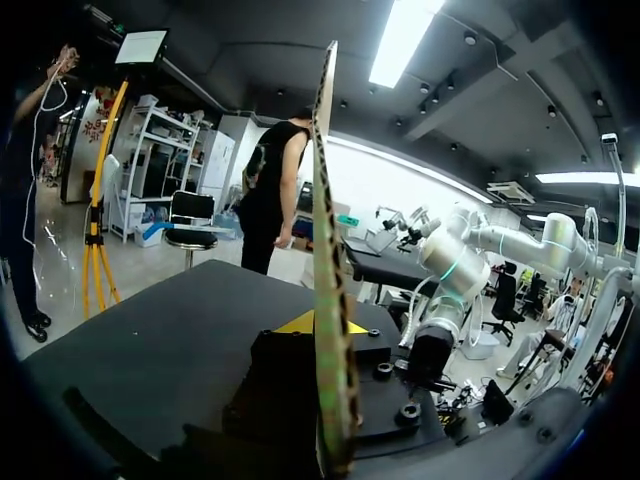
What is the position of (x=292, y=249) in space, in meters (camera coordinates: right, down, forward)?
(-0.582, 0.291, 4.184)

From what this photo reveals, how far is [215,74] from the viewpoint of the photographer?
8.635 ft

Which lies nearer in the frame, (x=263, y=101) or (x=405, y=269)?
(x=405, y=269)

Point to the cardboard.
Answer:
(326, 229)

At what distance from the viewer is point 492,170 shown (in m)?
4.091

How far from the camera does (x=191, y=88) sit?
8.715 feet

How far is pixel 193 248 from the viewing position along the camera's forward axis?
1073 millimetres

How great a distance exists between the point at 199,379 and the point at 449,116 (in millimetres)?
3760

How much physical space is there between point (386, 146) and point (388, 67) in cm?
297.3

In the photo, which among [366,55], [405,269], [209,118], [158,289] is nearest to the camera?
[158,289]

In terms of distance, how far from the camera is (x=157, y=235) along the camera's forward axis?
7.130 feet

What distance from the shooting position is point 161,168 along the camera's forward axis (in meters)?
2.319

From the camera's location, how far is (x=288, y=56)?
249.3 cm

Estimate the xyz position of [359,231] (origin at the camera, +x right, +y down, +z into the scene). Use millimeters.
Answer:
(876, -79, 4858)

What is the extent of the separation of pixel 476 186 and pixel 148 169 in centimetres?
678.4

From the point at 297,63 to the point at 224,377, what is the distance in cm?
395.7

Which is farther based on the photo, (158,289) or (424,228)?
(424,228)

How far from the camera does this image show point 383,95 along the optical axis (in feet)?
10.215
